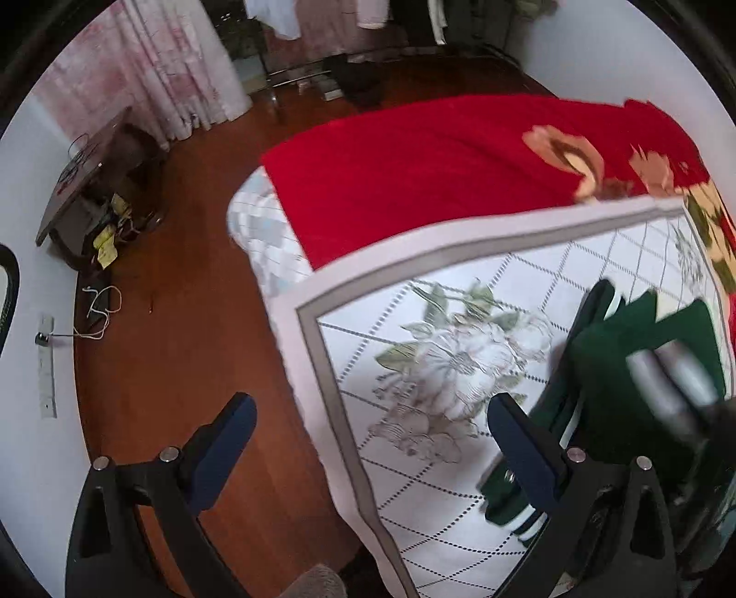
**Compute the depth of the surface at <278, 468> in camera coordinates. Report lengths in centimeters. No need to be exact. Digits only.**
65

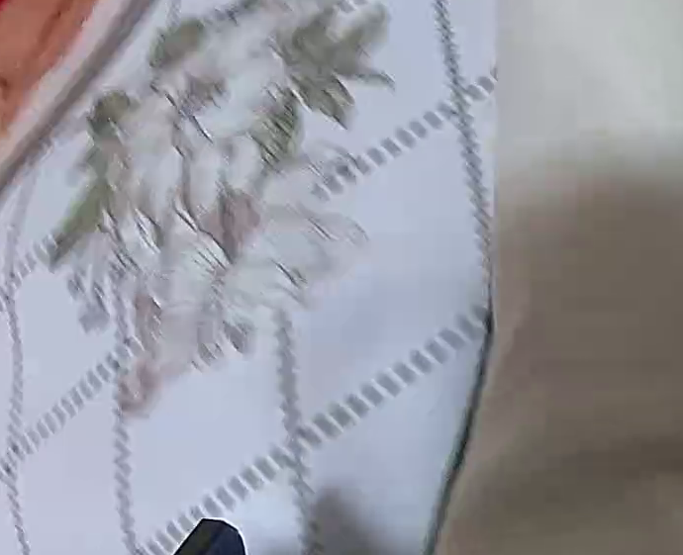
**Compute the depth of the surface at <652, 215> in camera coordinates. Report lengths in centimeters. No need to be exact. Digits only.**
11

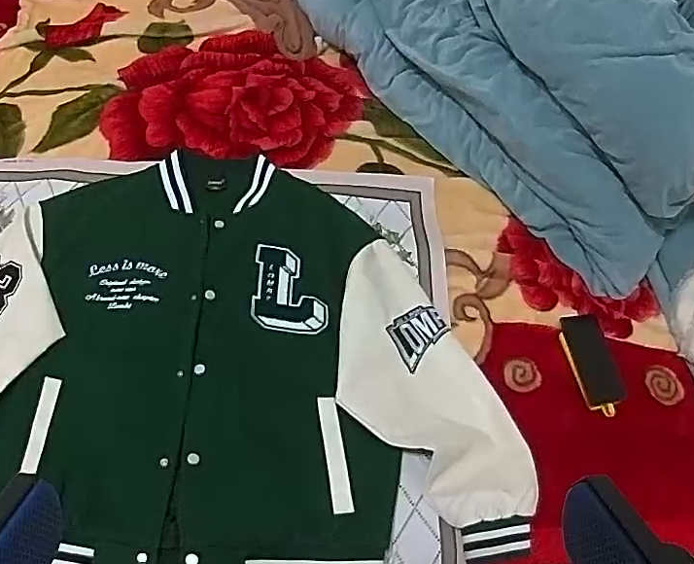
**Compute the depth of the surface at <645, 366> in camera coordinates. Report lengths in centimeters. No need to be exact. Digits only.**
90

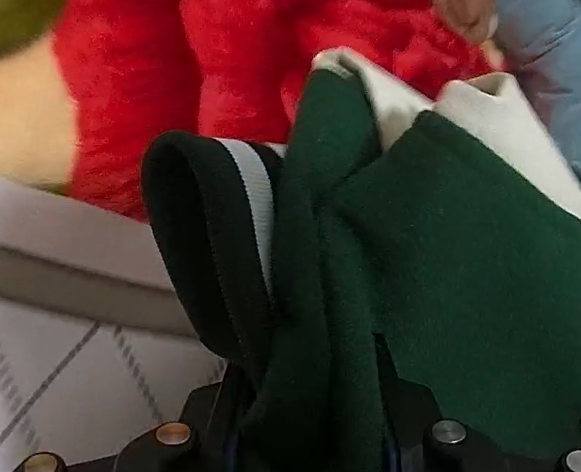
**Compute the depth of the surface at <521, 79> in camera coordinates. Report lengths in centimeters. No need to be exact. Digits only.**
48

